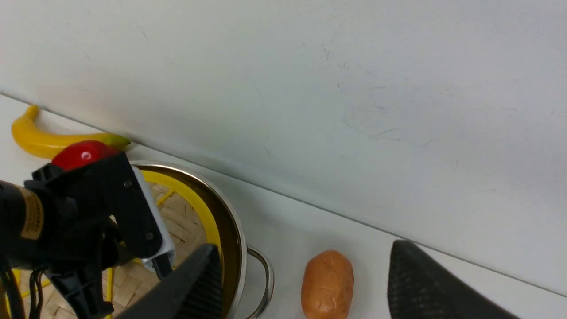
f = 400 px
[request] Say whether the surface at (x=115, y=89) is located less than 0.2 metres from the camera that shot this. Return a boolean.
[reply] false
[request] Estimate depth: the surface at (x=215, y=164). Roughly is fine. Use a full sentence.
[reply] Seen from the camera, the surface at (x=215, y=164) lies at a depth of 0.59 metres.
